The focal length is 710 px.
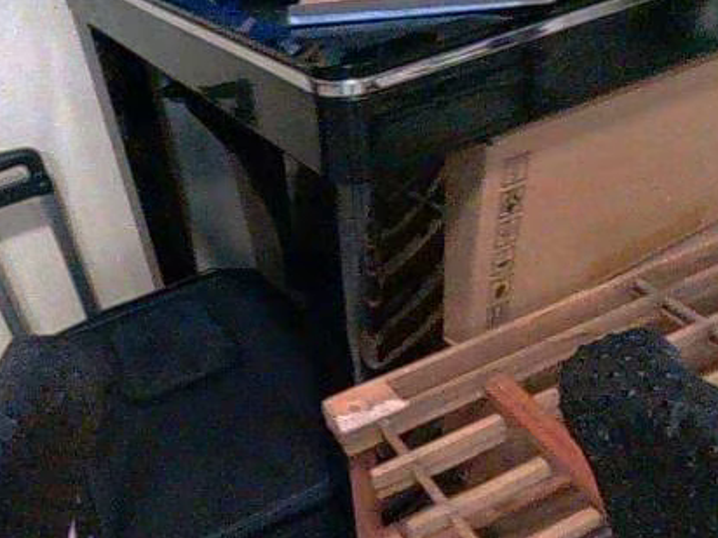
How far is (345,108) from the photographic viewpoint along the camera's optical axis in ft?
1.297

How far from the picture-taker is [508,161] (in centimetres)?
49.4

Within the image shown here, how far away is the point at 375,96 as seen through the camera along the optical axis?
1.296 ft

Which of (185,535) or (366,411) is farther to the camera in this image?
(185,535)

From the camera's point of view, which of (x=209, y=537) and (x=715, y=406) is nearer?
(x=715, y=406)

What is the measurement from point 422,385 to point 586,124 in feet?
0.713

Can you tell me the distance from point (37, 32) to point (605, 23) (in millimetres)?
730

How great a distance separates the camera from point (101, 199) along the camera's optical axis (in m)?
1.018

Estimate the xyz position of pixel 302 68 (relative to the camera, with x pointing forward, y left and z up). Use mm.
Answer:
(406, 33, 114)

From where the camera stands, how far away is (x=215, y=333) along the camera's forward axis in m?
0.868

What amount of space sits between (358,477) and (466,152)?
0.786 ft

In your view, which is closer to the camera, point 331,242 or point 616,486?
point 616,486

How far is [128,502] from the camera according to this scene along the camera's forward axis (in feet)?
2.261

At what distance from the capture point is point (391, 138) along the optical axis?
1.356 feet

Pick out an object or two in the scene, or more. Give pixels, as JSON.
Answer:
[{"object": "black soft suitcase", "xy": [203, 472]}]

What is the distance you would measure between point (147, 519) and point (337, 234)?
0.397 metres

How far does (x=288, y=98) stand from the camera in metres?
0.428

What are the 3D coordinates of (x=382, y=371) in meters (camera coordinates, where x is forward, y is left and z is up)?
(0.513, -0.016, -0.075)
